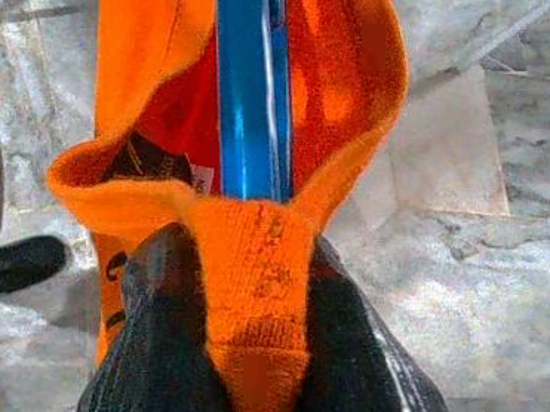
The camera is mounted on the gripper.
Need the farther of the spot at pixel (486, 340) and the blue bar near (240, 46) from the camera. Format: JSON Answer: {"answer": "spot at pixel (486, 340)"}
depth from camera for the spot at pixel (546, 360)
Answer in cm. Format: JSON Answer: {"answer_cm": 93.9}
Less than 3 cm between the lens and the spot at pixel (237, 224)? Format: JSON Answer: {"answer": false}
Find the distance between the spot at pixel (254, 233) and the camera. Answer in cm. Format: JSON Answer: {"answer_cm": 6.6}
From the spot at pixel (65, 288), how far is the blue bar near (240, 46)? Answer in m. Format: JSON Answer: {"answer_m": 0.758}
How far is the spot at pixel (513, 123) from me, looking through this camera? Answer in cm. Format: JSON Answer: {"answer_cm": 110.0}
